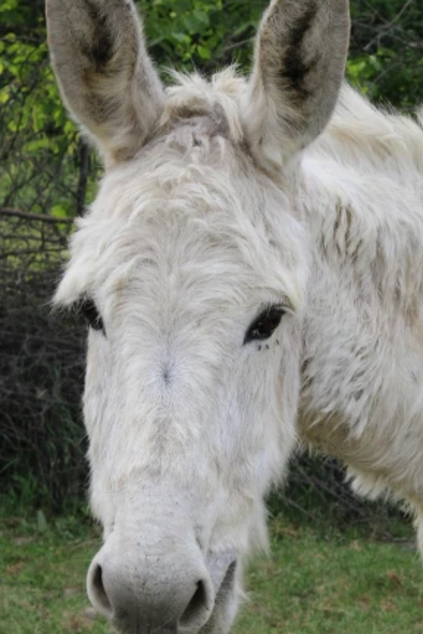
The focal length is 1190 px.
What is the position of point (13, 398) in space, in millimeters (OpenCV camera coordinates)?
(-1253, 520, 7571)

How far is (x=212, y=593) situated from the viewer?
2107 mm

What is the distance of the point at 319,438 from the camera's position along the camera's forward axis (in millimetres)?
2799

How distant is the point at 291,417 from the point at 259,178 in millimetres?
510

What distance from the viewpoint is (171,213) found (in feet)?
7.65

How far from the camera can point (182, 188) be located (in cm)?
238

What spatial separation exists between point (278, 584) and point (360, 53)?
3784 mm

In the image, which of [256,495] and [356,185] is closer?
[256,495]

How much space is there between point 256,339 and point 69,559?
15.6ft

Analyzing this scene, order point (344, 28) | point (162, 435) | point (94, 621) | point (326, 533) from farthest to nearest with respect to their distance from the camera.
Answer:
point (326, 533) → point (94, 621) → point (344, 28) → point (162, 435)

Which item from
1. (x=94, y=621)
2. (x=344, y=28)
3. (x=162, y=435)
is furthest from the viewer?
(x=94, y=621)

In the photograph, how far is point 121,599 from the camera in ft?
6.55

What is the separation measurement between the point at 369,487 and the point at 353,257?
2.01 feet

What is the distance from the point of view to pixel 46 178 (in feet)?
25.7

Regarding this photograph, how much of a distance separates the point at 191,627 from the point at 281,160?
3.32 feet

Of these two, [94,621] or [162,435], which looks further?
[94,621]

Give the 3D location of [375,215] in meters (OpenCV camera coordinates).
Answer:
(0.38, -0.24, 2.77)

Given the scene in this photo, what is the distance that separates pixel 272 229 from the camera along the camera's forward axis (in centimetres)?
245

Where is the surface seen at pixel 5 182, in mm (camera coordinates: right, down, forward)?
(-1336, -867, 7835)

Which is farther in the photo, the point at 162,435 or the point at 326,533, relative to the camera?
the point at 326,533

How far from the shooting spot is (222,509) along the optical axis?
225 cm

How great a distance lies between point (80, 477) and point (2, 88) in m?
2.61

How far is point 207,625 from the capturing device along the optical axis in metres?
2.24
